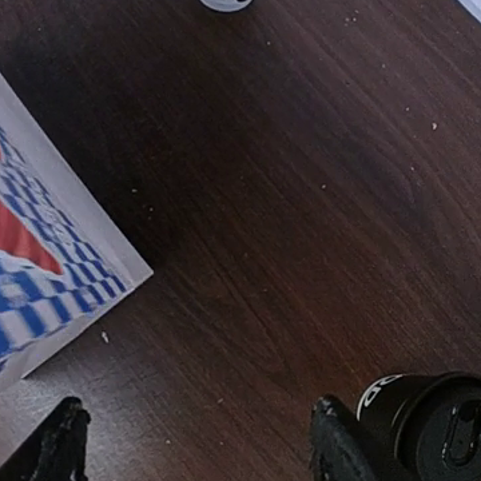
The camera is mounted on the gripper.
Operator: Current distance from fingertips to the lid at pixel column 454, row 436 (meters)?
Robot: Around 0.225 m, I'd say.
